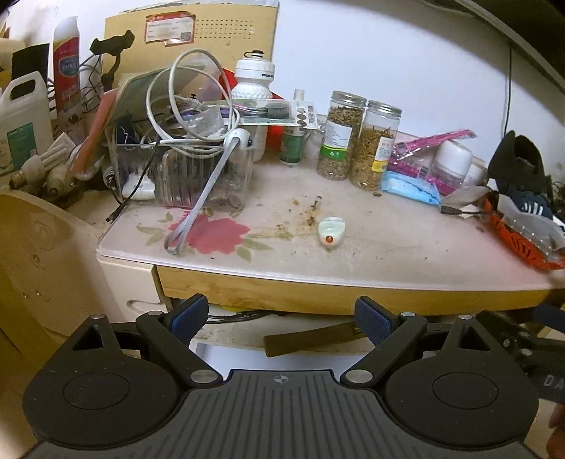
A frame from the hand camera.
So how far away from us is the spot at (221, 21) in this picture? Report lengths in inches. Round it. Looking through the camera, the spot at (221, 21) is about 15 inches away.
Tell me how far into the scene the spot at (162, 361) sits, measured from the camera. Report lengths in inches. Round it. In this image, the depth of the spot at (162, 361) is roughly 3 inches.
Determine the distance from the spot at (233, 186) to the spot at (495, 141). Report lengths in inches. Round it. The real-world distance between the spot at (233, 186) and the spot at (495, 141) is approximately 28 inches.
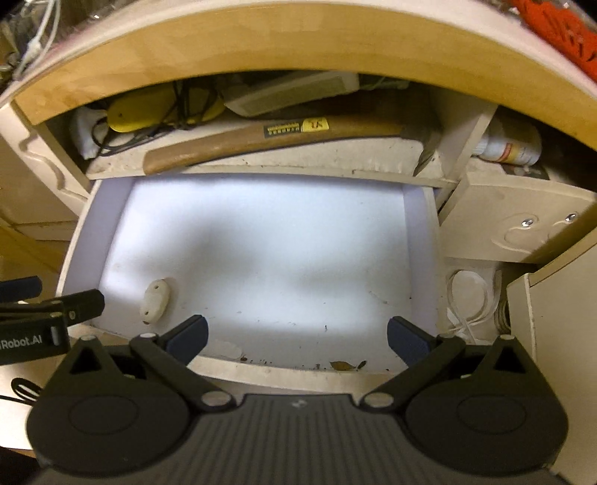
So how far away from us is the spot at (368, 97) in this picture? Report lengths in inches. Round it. Looking through the camera, the spot at (368, 97) is about 10 inches away.
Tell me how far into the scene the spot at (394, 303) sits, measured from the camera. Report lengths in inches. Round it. In this image, the depth of the spot at (394, 303) is roughly 12 inches.
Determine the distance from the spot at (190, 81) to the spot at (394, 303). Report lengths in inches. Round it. The real-world distance between the spot at (190, 81) and the spot at (394, 303) is approximately 13 inches.
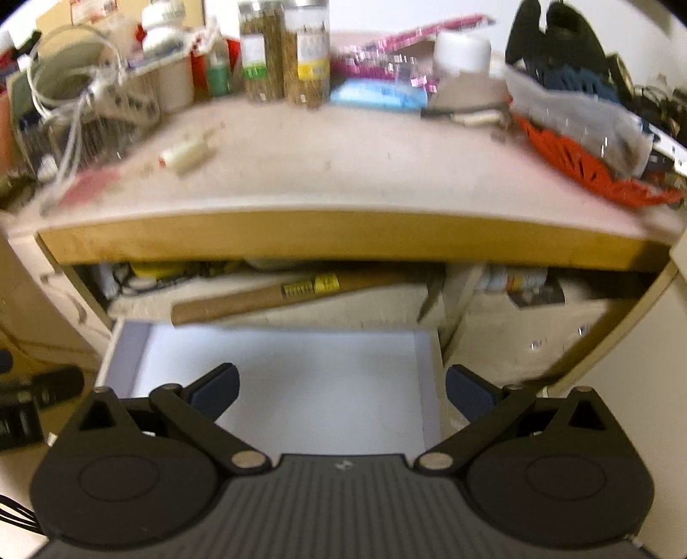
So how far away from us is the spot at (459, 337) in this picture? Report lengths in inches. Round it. Looking through the camera, the spot at (459, 337) is about 13 inches away.
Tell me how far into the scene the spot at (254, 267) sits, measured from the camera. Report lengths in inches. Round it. In this image, the depth of the spot at (254, 267) is roughly 16 inches.
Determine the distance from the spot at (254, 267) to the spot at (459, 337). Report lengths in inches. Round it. The real-world distance between the spot at (254, 267) and the spot at (459, 337) is approximately 10 inches.
